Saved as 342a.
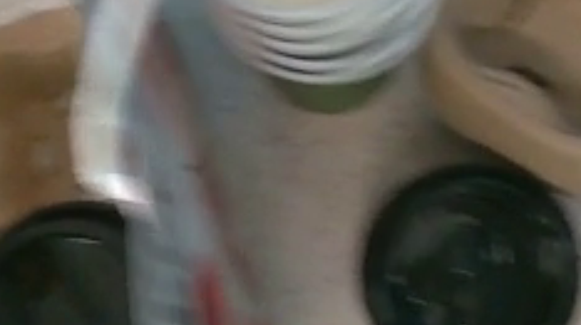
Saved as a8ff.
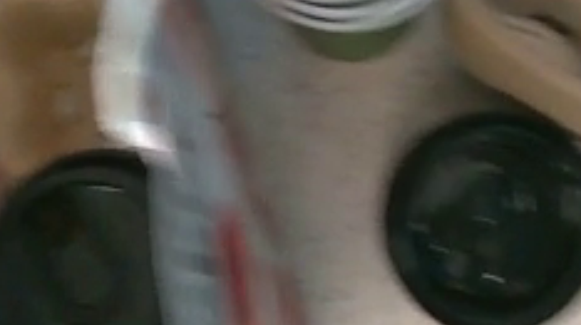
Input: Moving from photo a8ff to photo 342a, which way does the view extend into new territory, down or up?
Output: up
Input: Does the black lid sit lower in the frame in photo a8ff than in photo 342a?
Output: no
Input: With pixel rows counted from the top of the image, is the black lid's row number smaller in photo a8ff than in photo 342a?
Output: yes
